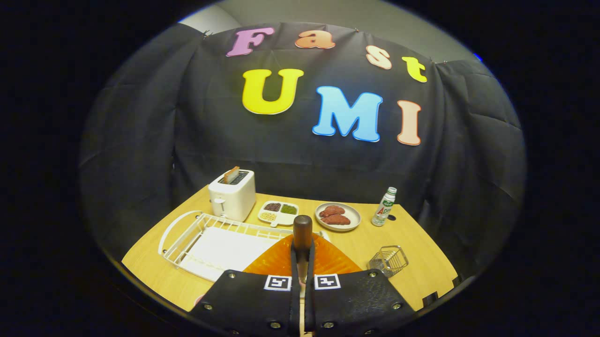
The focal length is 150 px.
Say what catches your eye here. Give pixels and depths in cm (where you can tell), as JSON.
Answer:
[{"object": "small bottle", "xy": [384, 207], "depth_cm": 56.1}, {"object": "white toaster", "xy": [233, 194], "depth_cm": 47.0}, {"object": "spoon", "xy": [302, 234], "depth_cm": 10.3}, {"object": "white wire dish rack", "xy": [187, 238]}, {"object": "grey plate", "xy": [337, 216], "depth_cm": 62.9}, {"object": "small wire basket", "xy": [388, 260]}]

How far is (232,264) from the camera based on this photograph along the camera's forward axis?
0.323m

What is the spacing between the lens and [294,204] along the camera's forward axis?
27.73 inches

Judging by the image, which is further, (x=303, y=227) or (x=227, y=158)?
(x=227, y=158)

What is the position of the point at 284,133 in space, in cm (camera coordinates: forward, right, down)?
(75.9, -10.3, -24.2)

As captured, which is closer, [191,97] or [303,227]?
[303,227]

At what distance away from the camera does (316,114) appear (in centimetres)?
73.0

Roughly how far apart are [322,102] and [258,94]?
347 millimetres

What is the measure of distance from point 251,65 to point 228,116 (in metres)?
0.383

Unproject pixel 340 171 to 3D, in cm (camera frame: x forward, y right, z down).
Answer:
(81.3, 19.5, -1.9)

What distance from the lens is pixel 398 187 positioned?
2.723ft

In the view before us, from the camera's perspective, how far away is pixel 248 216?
0.584 meters

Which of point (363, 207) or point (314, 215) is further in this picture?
point (363, 207)

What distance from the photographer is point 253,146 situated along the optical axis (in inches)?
30.46

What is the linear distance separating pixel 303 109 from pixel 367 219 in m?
0.701

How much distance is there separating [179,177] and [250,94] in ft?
2.613

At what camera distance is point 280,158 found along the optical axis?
31.31 inches

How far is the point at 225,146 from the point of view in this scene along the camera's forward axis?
0.768 meters
